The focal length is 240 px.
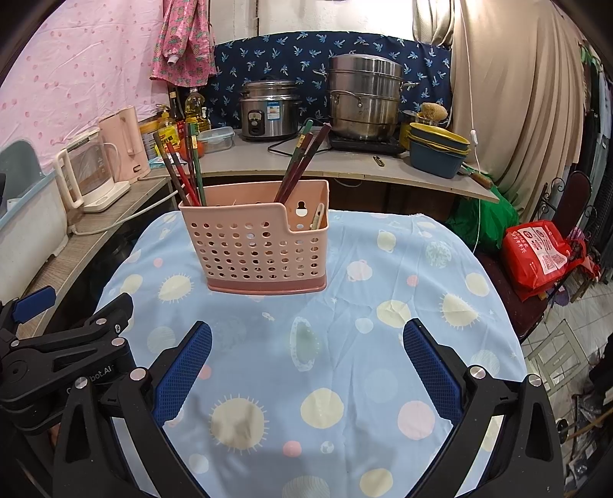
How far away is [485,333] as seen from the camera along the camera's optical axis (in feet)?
0.832

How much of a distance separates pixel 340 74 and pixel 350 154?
29.8 cm

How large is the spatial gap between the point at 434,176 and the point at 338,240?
0.506 metres

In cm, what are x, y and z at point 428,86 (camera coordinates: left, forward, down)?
(-55.5, 77.6, -79.3)

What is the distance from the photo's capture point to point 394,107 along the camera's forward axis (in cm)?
68.3

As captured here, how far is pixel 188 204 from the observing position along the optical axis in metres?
0.276

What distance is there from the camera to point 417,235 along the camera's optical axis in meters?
0.404

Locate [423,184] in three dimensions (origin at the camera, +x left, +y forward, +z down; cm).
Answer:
(-34.3, 62.3, -21.7)

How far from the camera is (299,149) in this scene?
0.265 metres

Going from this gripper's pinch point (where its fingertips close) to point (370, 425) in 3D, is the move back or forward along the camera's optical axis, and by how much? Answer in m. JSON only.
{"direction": "forward", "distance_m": 0.071}

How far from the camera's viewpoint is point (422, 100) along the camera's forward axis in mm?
826

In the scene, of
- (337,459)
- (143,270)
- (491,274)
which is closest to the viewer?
(337,459)

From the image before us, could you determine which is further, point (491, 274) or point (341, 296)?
point (491, 274)

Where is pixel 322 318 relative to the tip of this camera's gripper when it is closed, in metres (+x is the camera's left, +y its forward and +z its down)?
(-0.017, 0.176, 0.044)

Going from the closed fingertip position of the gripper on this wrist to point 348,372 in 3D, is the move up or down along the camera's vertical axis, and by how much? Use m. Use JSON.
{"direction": "down", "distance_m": 0.096}

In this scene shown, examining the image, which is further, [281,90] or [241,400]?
[281,90]

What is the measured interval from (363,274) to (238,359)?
0.224 meters

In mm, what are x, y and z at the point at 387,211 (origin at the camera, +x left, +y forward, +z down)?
(-294, 838, -173)

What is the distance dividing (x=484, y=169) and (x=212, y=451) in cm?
138.9

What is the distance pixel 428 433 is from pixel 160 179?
2.619 feet

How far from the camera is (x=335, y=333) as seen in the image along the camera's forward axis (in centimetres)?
28.8

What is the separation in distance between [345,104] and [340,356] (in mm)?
768

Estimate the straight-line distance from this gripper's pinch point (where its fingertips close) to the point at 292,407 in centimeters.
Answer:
15.7

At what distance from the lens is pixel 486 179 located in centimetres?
64.2

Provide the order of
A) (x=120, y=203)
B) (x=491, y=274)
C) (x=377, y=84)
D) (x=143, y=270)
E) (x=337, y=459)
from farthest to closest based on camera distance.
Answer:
(x=491, y=274) → (x=377, y=84) → (x=120, y=203) → (x=143, y=270) → (x=337, y=459)

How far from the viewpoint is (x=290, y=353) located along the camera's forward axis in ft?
0.891

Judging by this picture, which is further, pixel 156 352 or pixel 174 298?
pixel 174 298
